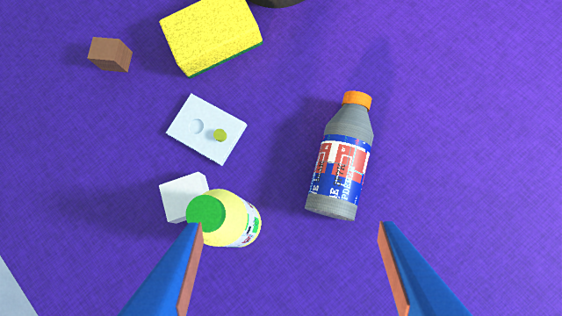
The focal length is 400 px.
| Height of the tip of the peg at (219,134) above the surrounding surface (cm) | 0.8 |
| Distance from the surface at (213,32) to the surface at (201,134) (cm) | 11.7 |
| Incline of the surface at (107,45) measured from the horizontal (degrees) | 0 |
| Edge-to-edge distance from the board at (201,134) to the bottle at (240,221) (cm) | 4.3 |
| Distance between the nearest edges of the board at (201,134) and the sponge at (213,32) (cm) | 2.3 |
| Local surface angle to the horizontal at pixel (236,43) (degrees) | 89 |
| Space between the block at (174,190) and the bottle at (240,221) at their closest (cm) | 0.6 |
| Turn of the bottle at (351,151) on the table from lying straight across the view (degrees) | 75 |
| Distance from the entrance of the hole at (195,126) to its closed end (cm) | 0.4 |
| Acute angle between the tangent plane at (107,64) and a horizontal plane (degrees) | 89 |
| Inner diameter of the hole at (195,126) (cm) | 1.9 |
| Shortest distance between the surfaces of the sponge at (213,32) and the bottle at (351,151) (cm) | 12.4 |
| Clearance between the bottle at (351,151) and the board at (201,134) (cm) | 9.2 |
